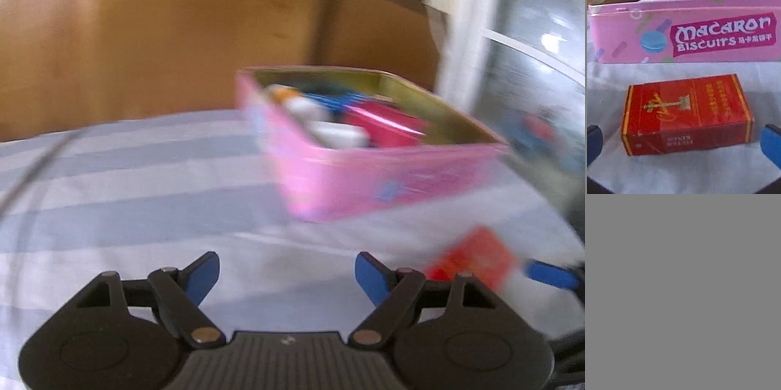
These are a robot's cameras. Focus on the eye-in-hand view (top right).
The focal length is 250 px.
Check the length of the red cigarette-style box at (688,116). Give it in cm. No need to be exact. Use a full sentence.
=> A ruler laid along the red cigarette-style box at (688,116) would read about 9 cm.
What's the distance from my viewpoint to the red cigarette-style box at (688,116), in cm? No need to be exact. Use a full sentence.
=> From where the picture was taken, the red cigarette-style box at (688,116) is about 17 cm away.
